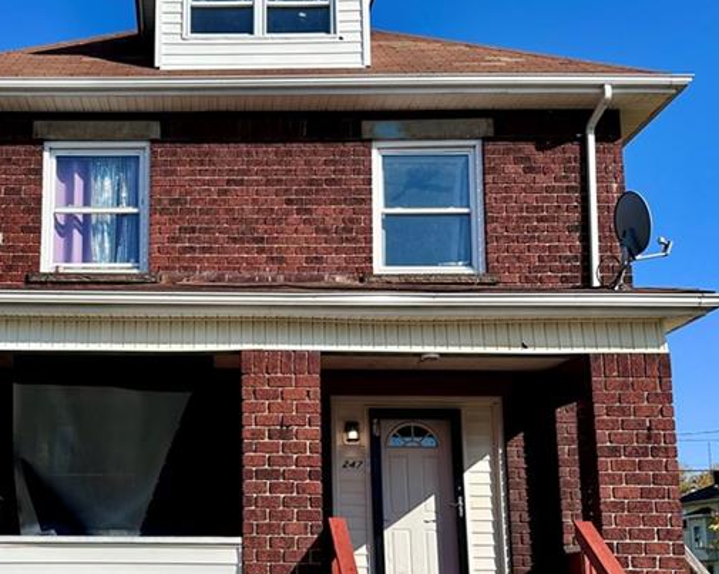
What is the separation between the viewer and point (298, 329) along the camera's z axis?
844cm

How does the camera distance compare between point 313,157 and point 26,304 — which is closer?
point 26,304

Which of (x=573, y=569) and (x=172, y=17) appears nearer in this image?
(x=573, y=569)

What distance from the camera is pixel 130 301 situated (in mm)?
8011

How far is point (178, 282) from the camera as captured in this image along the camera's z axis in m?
9.36

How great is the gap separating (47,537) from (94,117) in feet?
14.3

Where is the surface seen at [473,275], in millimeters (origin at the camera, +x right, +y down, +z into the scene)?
(1099, -102, 9704)

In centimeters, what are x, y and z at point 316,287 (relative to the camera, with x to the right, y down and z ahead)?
(-39, 0, 878)

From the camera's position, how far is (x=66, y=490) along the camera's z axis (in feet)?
27.9

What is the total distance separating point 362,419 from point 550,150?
131 inches

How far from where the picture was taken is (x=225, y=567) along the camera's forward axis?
7.96 m

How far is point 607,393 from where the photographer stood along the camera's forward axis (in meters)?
8.54

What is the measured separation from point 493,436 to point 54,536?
461 centimetres

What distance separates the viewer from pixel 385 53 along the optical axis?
37.3 ft

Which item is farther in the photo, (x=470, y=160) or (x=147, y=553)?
(x=470, y=160)

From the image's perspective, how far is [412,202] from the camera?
32.9ft

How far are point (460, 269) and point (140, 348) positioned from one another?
133 inches

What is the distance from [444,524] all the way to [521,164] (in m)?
3.76

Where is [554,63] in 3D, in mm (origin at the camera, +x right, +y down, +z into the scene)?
(2078, -2404, 11014)

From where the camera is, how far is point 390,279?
9.60 m

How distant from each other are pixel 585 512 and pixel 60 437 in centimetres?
477
